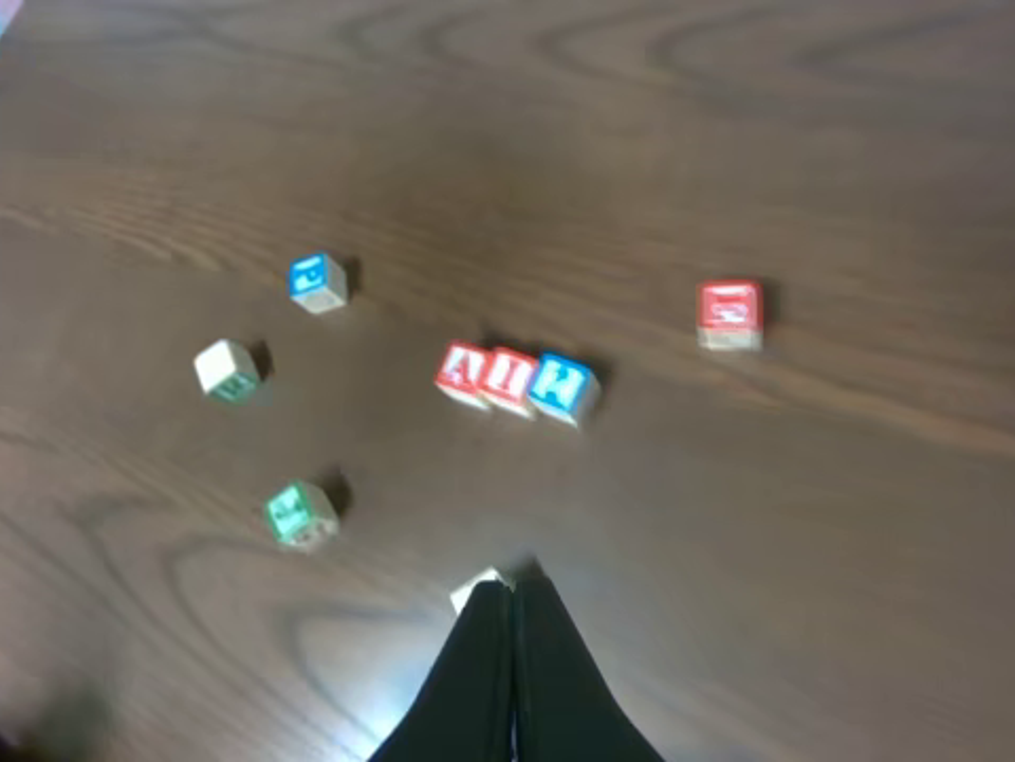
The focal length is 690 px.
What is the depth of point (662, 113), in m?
0.478
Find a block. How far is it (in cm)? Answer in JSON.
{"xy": [320, 288], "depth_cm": 48.5}
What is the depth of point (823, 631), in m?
0.344
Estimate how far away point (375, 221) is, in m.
0.531
